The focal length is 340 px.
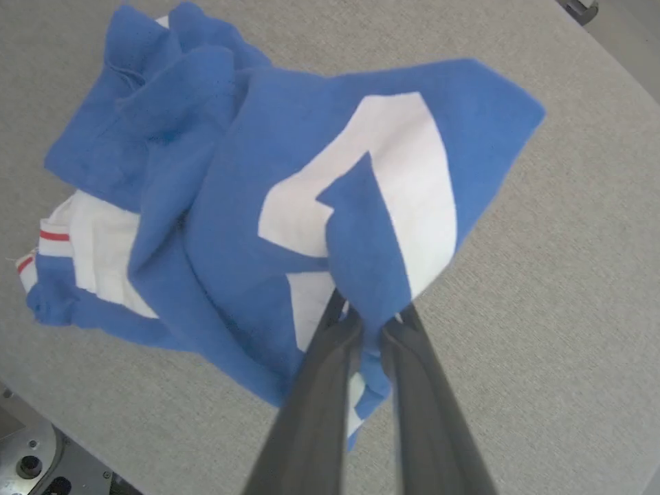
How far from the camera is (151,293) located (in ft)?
0.397

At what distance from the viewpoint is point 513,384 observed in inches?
8.79

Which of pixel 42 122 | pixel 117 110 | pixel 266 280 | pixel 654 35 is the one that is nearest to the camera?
pixel 266 280

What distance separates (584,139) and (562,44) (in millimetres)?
87

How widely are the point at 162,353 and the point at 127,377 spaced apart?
0.025m

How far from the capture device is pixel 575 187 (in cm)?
24.3

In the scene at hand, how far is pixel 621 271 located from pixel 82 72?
396mm

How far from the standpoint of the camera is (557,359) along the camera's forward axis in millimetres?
228

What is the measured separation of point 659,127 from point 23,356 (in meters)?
0.513

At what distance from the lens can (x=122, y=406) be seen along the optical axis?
211 millimetres

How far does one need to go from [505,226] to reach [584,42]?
19.8 centimetres

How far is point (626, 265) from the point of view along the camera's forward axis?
9.57 inches

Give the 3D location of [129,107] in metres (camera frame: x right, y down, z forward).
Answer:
(-0.086, -0.060, 0.150)

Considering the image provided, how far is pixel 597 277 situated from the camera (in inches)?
9.35

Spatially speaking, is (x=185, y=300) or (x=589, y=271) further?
(x=589, y=271)

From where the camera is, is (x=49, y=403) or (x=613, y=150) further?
(x=613, y=150)

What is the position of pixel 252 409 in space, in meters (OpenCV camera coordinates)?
(-0.046, 0.098, 0.210)

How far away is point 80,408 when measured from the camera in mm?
212

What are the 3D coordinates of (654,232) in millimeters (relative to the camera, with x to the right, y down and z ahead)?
(264, -12, 251)

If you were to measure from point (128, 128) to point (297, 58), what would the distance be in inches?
4.71

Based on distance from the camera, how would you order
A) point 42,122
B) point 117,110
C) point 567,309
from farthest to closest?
point 567,309 > point 42,122 > point 117,110

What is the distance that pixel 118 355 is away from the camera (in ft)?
0.688

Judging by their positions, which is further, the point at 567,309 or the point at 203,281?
the point at 567,309
